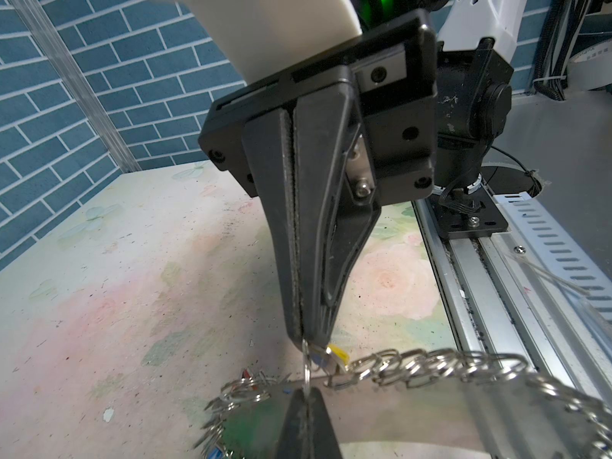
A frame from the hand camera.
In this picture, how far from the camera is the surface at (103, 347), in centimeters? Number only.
28.1
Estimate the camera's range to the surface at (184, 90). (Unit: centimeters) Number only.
63.9
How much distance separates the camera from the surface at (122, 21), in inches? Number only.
22.7
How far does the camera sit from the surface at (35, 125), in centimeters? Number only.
56.9
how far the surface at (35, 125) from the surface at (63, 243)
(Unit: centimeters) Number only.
27.6
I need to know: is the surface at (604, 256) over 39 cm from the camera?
No
